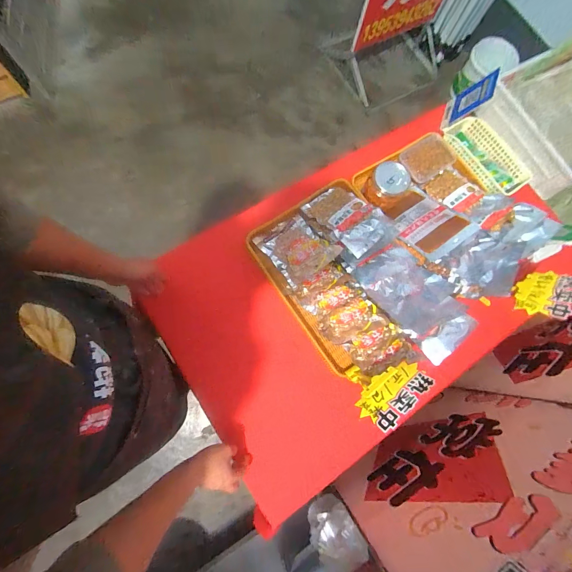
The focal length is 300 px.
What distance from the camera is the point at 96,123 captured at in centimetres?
171.6

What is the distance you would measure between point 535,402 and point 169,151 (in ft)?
6.207

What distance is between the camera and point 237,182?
1.620 m

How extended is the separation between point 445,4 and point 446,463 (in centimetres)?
235.3

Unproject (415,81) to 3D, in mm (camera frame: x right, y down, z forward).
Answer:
(913, -1438, 2123)

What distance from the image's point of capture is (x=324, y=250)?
0.763m

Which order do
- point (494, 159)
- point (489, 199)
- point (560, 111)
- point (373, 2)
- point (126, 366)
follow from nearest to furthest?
point (126, 366) < point (489, 199) < point (494, 159) < point (560, 111) < point (373, 2)

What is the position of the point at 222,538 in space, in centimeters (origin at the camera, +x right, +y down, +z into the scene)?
(-27.2, 107.6, 128.9)

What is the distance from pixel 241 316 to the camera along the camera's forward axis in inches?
35.15

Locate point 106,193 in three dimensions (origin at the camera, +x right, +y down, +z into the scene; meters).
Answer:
(-1.001, -0.516, 1.684)

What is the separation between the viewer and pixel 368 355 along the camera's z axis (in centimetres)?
68.1

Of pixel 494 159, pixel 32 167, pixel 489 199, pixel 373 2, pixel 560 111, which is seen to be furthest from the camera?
pixel 32 167

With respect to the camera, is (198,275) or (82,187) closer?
(198,275)

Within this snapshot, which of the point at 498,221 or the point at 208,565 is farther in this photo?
the point at 208,565

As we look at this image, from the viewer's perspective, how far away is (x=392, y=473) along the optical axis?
0.744 m

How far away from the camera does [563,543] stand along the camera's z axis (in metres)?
0.395

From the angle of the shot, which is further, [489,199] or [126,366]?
[489,199]

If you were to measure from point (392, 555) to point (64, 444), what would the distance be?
55.6 centimetres

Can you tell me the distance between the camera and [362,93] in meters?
1.892

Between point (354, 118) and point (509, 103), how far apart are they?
1009 mm

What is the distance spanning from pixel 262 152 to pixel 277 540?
1814 mm

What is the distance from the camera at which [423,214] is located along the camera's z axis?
33.72 inches

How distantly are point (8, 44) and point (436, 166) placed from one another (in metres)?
2.162
